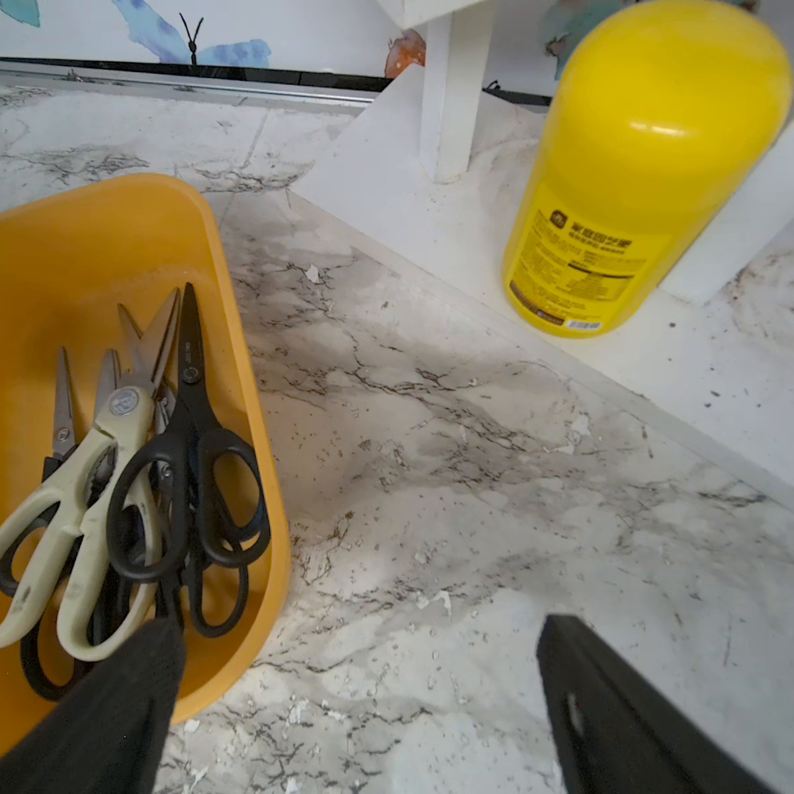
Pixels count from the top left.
1. If I tell someone standing where the camera is to look right of the black-handled scissors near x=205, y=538 to find the yellow bottle near x=677, y=87, is that correct advice?
yes
2. If the yellow bottle near x=677, y=87 were slid straight toward the black-handled scissors, would it move left or right across the image?
left
